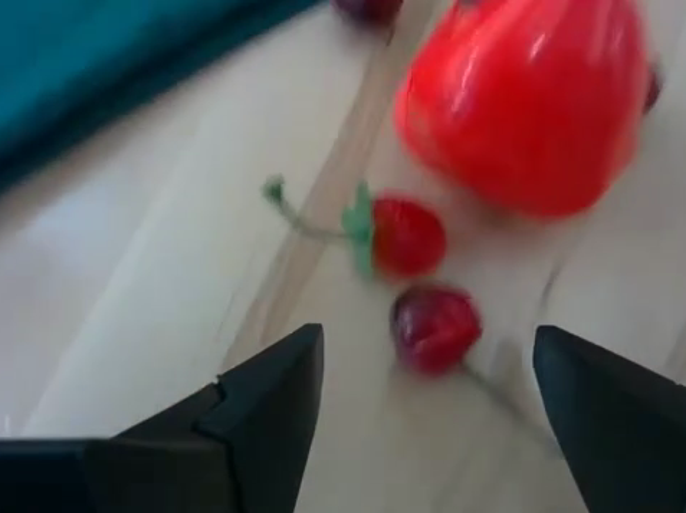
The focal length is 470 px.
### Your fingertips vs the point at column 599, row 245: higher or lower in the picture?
The fingertips are lower in the picture.

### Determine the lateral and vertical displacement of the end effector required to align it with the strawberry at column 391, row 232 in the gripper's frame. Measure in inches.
0.4 in to the left and 0.8 in up.

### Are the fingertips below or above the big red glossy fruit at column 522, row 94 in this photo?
In the photo, the fingertips are below the big red glossy fruit at column 522, row 94.

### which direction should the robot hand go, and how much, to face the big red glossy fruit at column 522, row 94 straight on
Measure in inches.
0.7 in to the right and 2.2 in up.

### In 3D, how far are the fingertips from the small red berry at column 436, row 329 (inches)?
My estimate: 0.2 in.

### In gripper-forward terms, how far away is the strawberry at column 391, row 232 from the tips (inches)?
Around 0.9 in forward.

